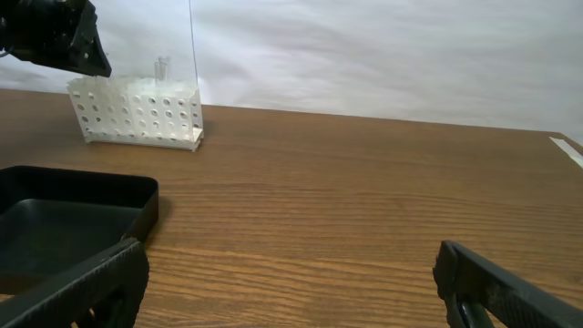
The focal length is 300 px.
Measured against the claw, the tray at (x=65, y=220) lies left.
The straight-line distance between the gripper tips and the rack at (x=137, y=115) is four hundred twenty-seven millimetres.
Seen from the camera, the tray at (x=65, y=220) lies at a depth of three hundred twenty-nine millimetres.
